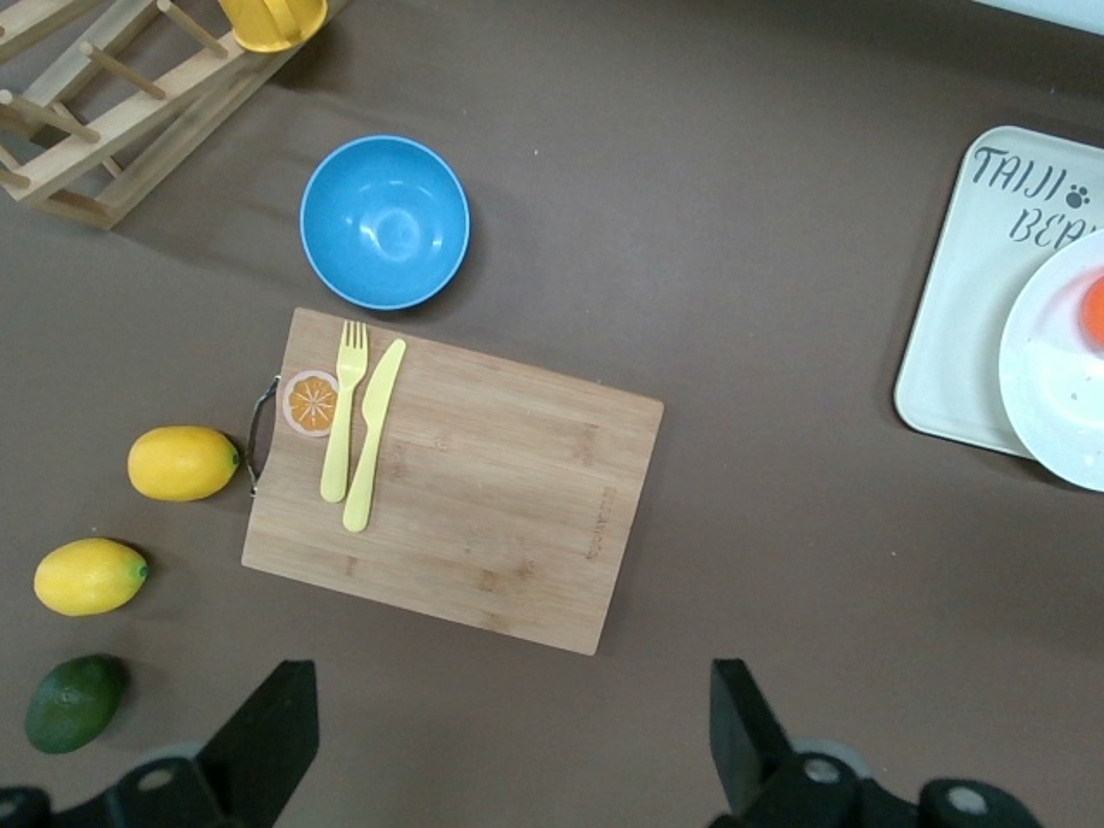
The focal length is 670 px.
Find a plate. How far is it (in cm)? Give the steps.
Location: (1053, 388)
Edge pixels: (1051, 257), (1051, 471)
Size in pixels = 471 - 257 = 214 px
True size ≈ 18.5 cm
Depth = focal length * true size / size in pixels = 670 * 18.5 / 214 = 57.9 cm
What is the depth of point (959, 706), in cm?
61.2
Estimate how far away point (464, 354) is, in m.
0.577
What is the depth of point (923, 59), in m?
0.561
